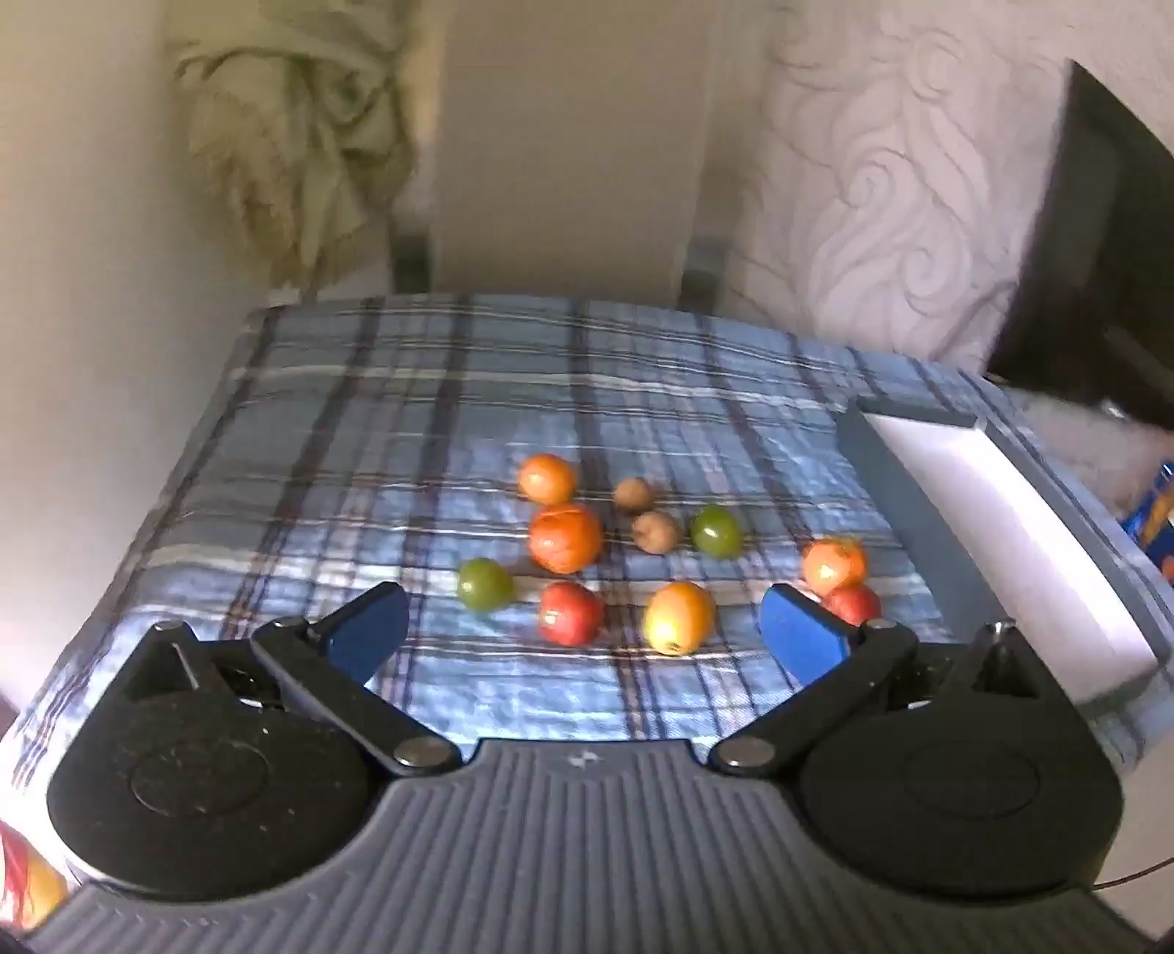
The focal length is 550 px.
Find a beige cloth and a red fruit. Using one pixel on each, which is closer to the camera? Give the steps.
Beige cloth: at (295, 111), depth ≈ 36.1 cm
Red fruit: at (569, 610), depth ≈ 24.2 cm
Depths: 24.2 < 36.1
Closer: red fruit
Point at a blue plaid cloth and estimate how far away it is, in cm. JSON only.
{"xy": [360, 445], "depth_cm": 35.9}
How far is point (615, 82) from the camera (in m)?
0.485
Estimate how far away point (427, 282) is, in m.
0.608
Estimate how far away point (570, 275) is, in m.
0.619
